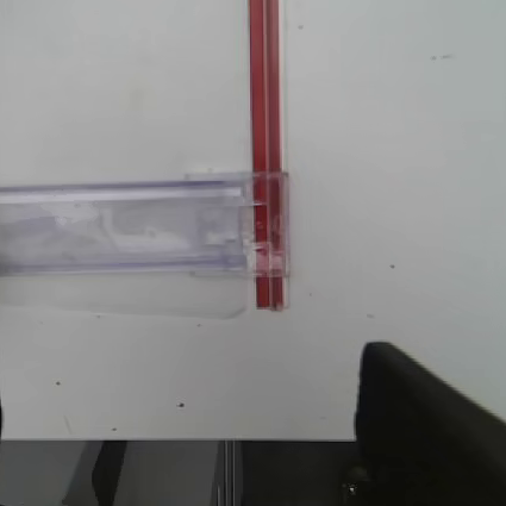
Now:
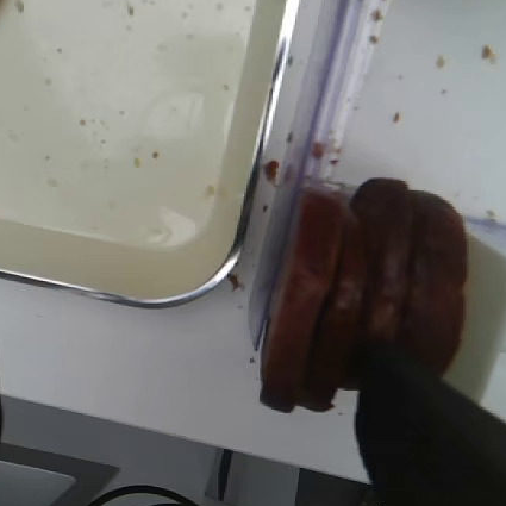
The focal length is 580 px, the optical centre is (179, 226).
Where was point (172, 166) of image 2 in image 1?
out of view
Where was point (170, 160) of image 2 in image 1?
out of view
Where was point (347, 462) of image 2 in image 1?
out of view
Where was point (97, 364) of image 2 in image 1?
out of view
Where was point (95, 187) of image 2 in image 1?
out of view
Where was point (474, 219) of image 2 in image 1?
out of view
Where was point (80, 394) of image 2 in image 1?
out of view
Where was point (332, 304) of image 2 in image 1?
out of view
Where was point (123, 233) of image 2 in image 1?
out of view
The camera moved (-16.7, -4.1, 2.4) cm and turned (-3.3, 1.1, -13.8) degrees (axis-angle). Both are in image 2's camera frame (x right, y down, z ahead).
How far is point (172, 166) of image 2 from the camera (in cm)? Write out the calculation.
In image 1: out of view, so can't triangulate
Depth by eye ≈ 19.0 cm
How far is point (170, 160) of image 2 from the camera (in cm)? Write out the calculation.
In image 1: out of view, so can't triangulate
Depth by eye ≈ 19.0 cm
